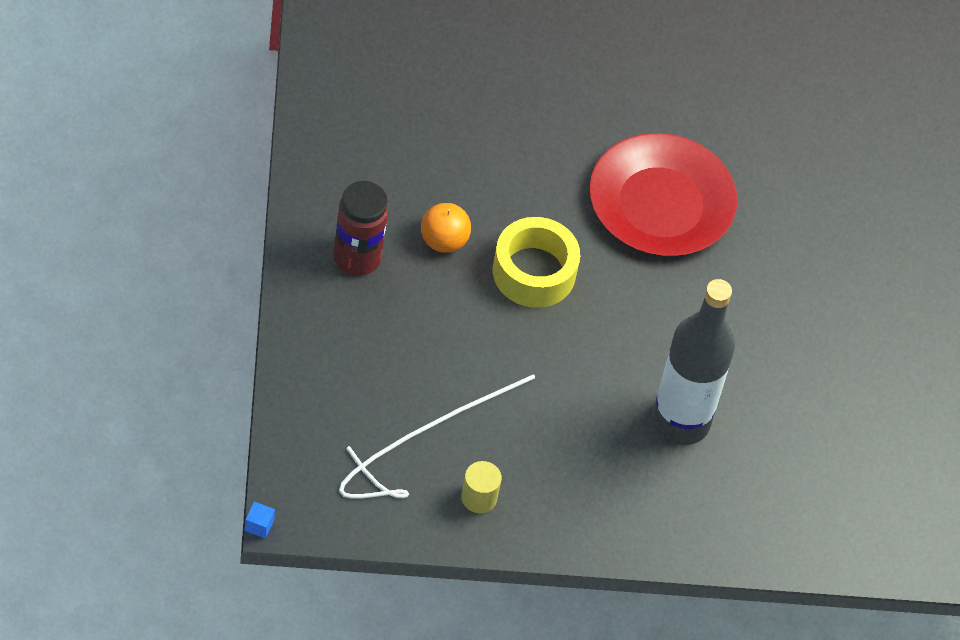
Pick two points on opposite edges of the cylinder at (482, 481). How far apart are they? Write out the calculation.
Actual size ≈ 6.4 cm
Edge pixels: (476, 512), (486, 462)
Size in pixels = √((486 - 476)² + (512 - 462)²) = 51 px
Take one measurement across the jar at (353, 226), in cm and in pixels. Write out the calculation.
Actual size ≈ 6.0 cm
Edge pixels: (337, 224), (384, 231)
Size in pixels = √((384 - 337)² + (231 - 224)²) = 48 px
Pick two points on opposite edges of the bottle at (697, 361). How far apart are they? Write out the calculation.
Actual size ≈ 7.4 cm
Edge pixels: (669, 353), (727, 370)
Size in pixels = √((727 - 669)² + (370 - 353)²) = 60 px
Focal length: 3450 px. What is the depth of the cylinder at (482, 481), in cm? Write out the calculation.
Distance = focal length × actual size / size in pixels = 3450 × 6.4 / 51 = 432.9 cm
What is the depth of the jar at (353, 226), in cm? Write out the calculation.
Distance = focal length × actual size / size in pixels = 3450 × 6.0 / 48 = 431.2 cm
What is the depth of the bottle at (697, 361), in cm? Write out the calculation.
Distance = focal length × actual size / size in pixels = 3450 × 7.4 / 60 = 425.5 cm
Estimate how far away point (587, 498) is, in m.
4.279
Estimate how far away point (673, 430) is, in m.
4.311
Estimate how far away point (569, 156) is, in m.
4.558
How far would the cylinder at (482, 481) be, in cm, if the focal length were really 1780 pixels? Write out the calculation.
Distance = focal length × actual size / size in pixels = 1780 × 6.4 / 51 = 223.4 cm
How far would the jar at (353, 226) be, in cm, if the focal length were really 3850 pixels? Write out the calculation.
Distance = focal length × actual size / size in pixels = 3850 × 6.0 / 48 = 481.2 cm
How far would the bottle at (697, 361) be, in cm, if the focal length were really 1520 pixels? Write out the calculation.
Distance = focal length × actual size / size in pixels = 1520 × 7.4 / 60 = 187.5 cm
